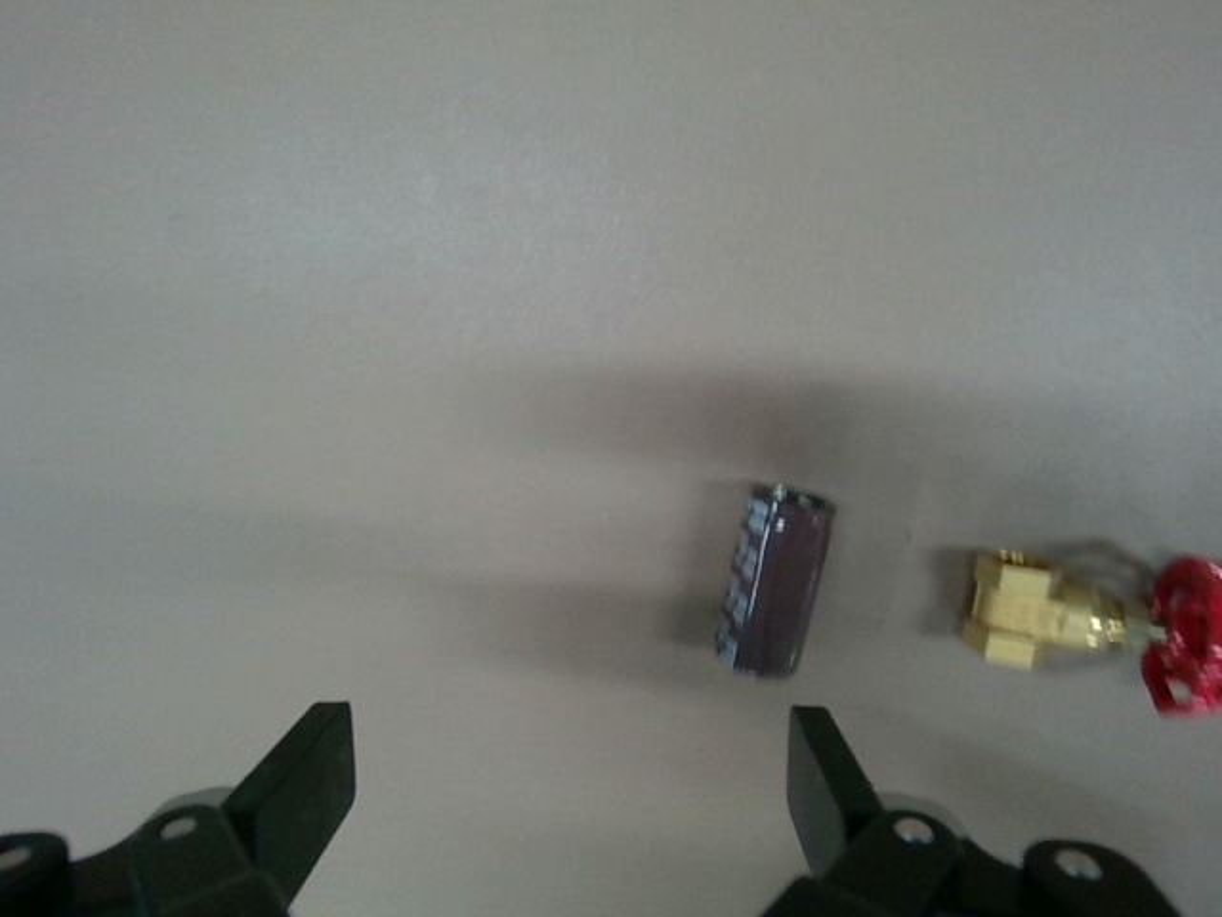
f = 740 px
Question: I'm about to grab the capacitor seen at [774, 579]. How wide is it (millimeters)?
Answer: 29

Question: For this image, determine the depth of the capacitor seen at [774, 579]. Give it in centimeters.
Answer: 24.7

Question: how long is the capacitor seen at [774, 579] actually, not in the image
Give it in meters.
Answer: 0.065

